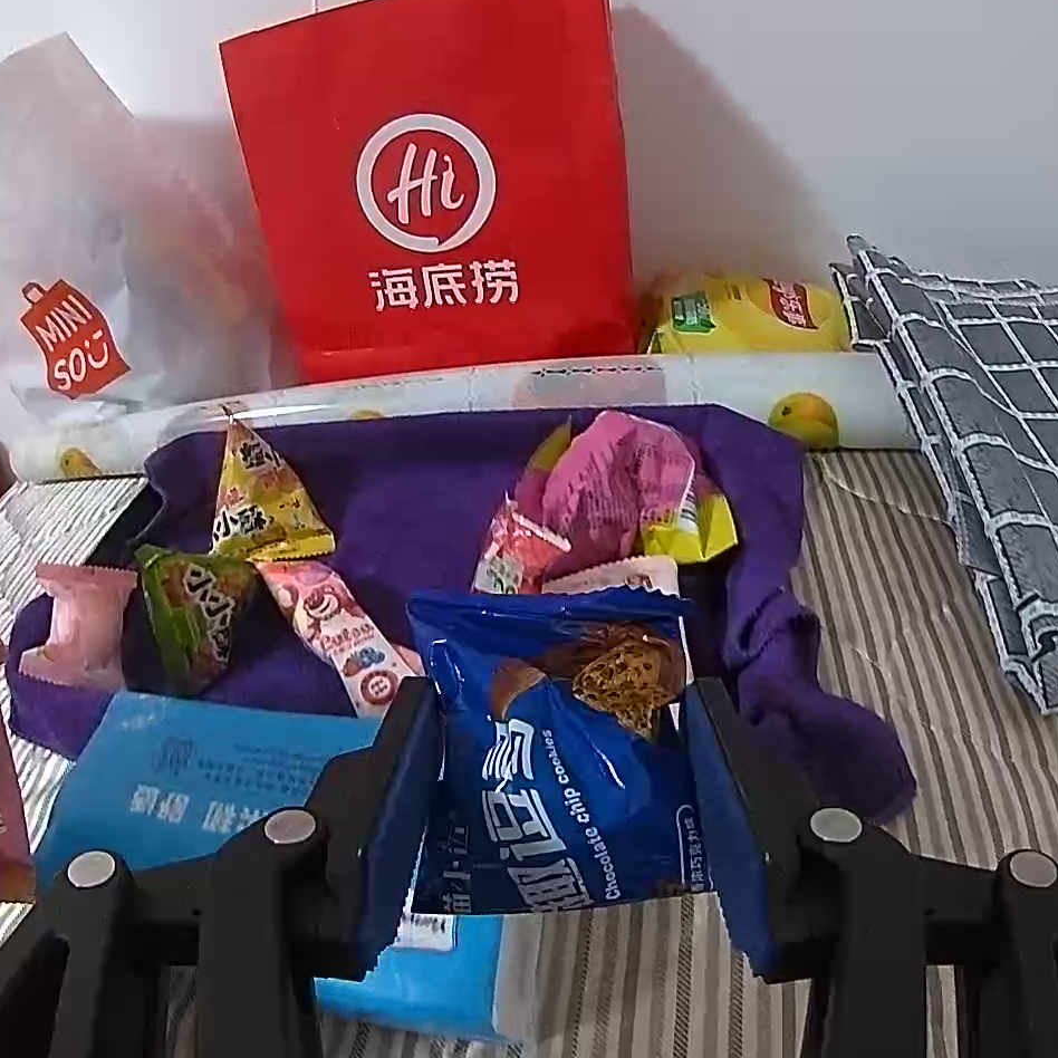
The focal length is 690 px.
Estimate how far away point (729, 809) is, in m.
0.089
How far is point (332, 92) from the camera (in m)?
0.319
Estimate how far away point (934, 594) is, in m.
0.284
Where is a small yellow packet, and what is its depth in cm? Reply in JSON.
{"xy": [265, 518], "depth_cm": 32.8}
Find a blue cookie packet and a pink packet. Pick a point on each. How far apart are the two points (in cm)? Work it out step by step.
Blue cookie packet: pixel (568, 790), depth ≈ 10.2 cm
Pink packet: pixel (78, 654), depth ≈ 24.1 cm
Difference across the image ≈ 21.2 cm
Depth difference = 24.1 - 10.2 = 13.9 cm
Distance = √(difference across the image² + depth difference²) = √(21.2² + 13.9²) = 25.4 cm
